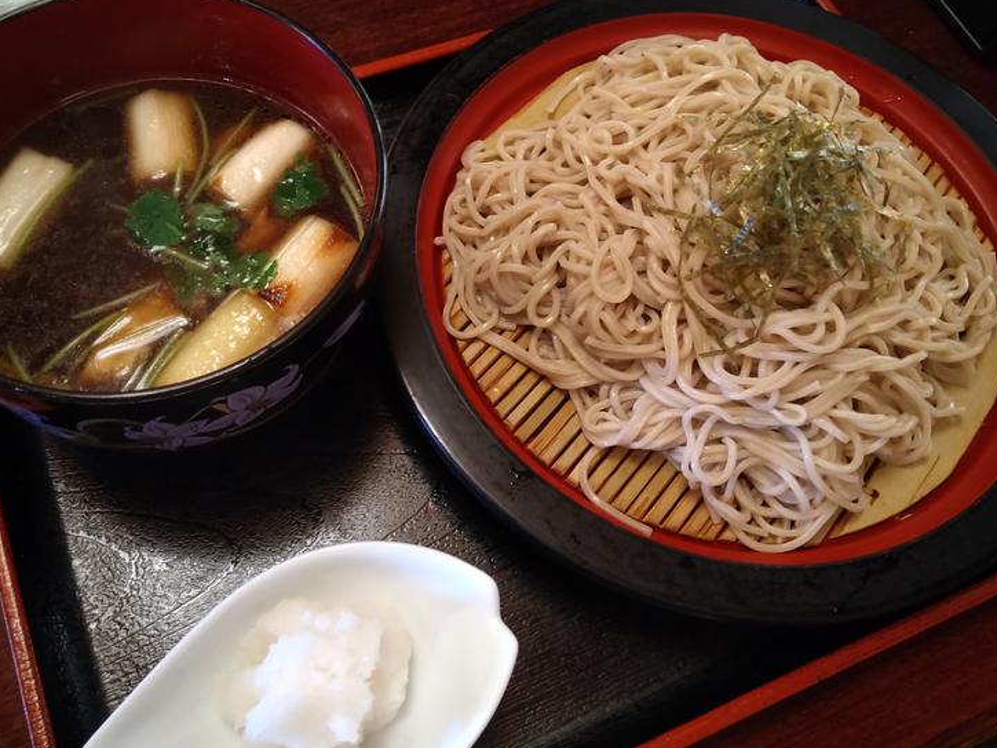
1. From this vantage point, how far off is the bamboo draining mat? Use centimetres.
41.1 centimeters.
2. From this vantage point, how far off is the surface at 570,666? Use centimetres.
38.0 centimeters.
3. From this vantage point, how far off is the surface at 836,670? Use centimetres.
37.4 centimeters.
